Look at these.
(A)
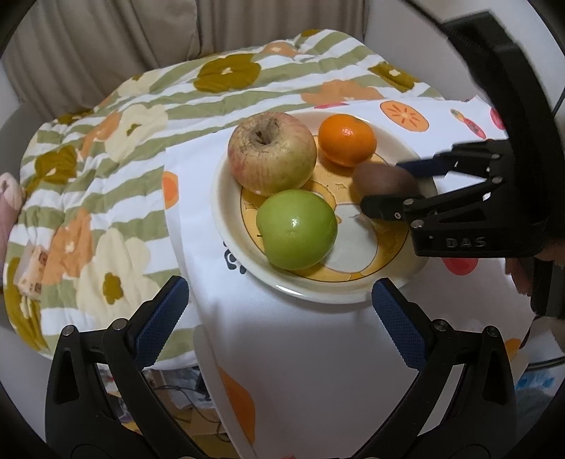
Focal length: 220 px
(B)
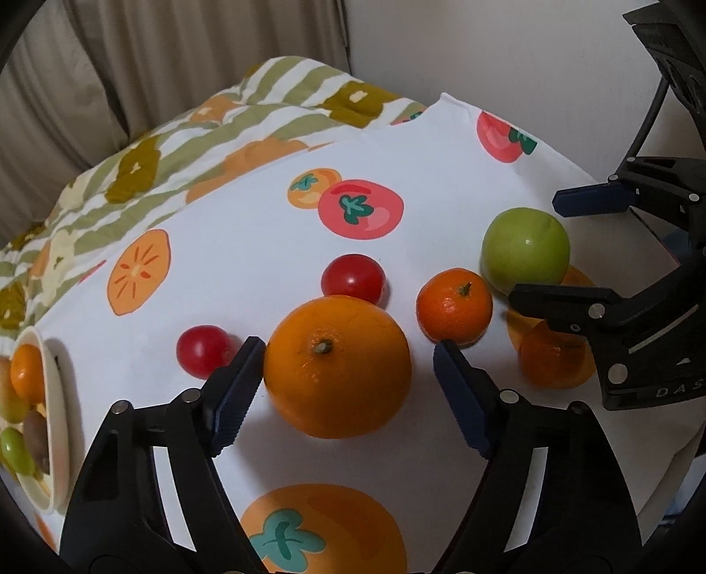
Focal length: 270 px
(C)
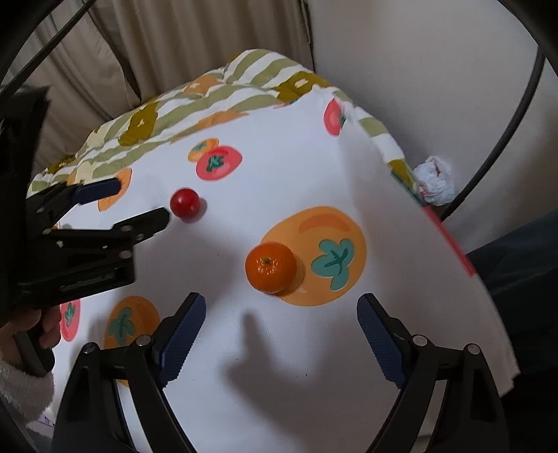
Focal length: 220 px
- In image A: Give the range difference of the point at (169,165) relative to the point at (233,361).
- 10.5 centimetres
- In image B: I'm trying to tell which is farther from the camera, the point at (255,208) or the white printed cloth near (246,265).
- the point at (255,208)
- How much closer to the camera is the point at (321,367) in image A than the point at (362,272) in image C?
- 2.9 centimetres
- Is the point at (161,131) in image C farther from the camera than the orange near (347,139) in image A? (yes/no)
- yes
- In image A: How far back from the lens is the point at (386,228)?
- 17.5 centimetres
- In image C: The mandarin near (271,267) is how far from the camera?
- 14.1 centimetres
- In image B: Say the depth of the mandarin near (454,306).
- 11.5 centimetres
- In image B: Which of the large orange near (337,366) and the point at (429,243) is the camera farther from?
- the point at (429,243)
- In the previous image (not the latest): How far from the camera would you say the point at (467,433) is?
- 6.9 centimetres
